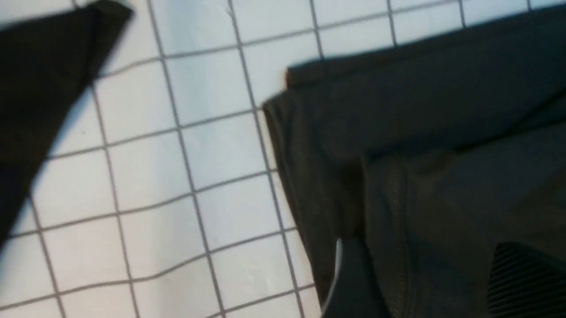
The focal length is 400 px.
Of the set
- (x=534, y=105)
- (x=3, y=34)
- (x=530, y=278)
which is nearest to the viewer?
(x=530, y=278)

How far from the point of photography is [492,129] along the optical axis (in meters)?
0.24

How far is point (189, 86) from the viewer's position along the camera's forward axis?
0.22 metres

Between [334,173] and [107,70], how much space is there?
13.5 centimetres

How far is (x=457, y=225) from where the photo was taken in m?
0.24

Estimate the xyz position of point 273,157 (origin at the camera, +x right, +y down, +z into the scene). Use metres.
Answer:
(-0.006, -0.004, 0.234)

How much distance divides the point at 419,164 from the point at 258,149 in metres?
0.10

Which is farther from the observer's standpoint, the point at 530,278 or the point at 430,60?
the point at 430,60

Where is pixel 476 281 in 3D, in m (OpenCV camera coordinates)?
(0.119, 0.073, 0.249)

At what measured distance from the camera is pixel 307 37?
228mm

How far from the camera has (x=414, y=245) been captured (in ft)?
0.79

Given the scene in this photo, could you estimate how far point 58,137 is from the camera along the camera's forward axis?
21.6cm

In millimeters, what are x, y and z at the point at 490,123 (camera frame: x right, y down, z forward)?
(124, -25, 243)

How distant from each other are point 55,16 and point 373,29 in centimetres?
17.2

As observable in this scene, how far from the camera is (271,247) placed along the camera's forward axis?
0.24 meters

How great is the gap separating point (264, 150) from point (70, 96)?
4.22 inches

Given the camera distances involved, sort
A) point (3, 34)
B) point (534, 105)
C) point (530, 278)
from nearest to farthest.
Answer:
1. point (530, 278)
2. point (3, 34)
3. point (534, 105)

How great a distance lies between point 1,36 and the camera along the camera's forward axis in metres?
0.20

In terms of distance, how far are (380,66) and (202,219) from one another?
13.4cm

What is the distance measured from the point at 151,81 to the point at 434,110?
16.1 centimetres

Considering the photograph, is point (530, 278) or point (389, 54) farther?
point (389, 54)

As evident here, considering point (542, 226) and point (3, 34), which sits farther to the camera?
point (542, 226)

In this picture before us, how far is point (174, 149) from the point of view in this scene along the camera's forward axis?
220mm
